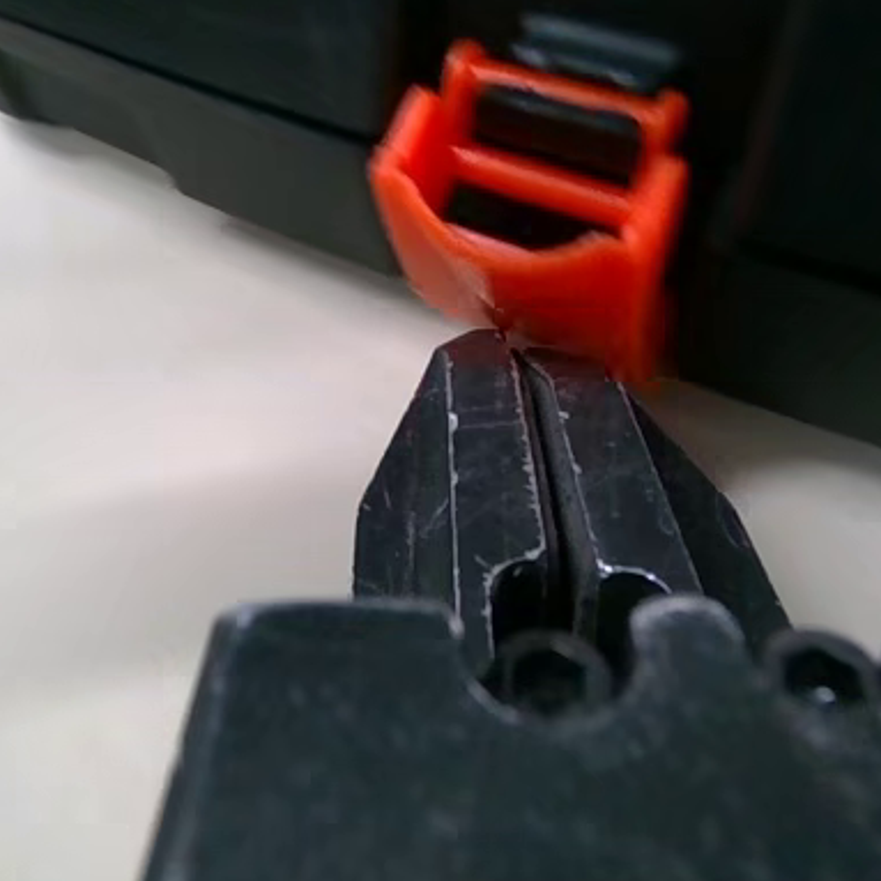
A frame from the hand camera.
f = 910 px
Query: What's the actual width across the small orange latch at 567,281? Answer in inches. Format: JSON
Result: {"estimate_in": 1.1}
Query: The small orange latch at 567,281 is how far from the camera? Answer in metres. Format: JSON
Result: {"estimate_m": 0.080}
